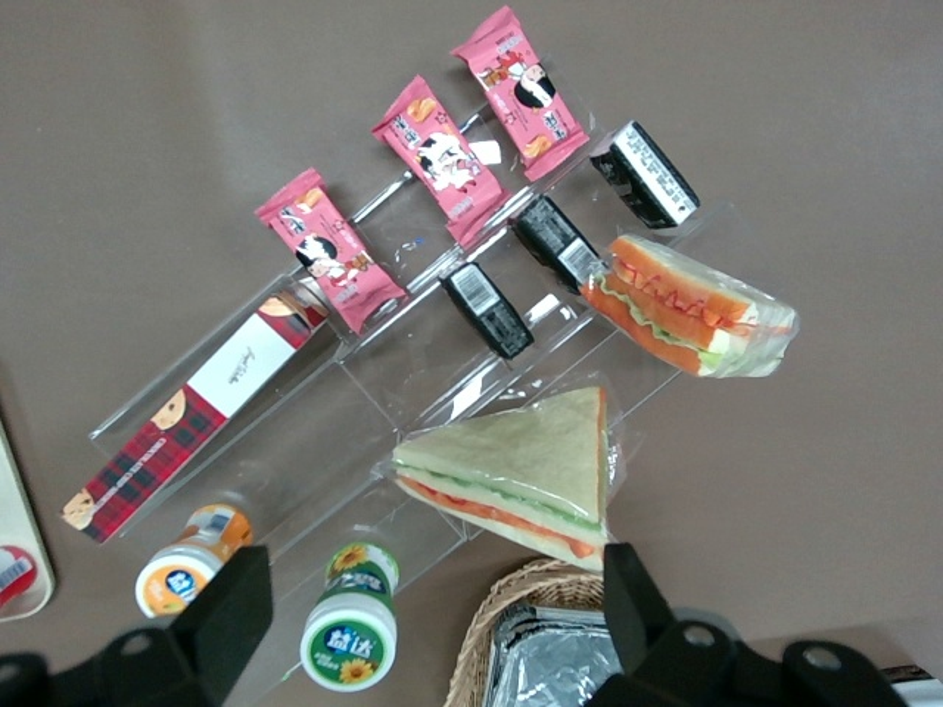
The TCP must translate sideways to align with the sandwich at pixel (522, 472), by 1.3 in right.
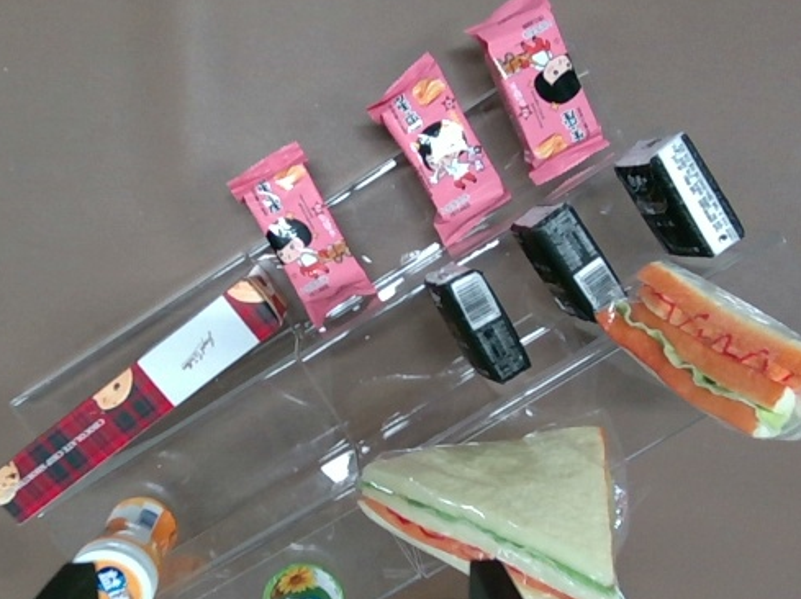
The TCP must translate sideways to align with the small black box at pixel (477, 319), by 3.8 in right.
